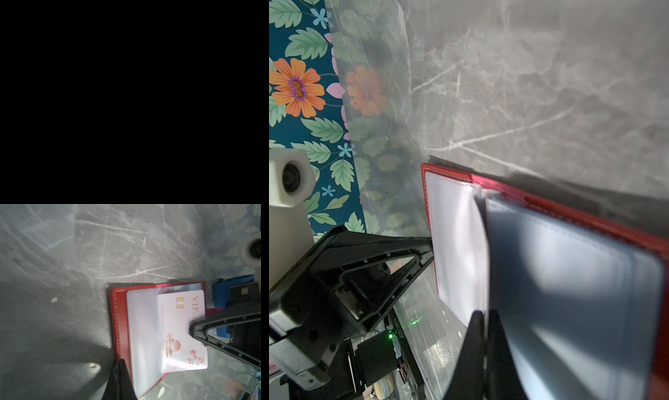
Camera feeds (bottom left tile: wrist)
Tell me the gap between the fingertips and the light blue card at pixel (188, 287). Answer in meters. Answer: ~0.108 meters
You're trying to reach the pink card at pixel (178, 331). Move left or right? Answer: Right
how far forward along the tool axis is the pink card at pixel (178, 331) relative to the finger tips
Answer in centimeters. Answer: ~3.3 centimeters
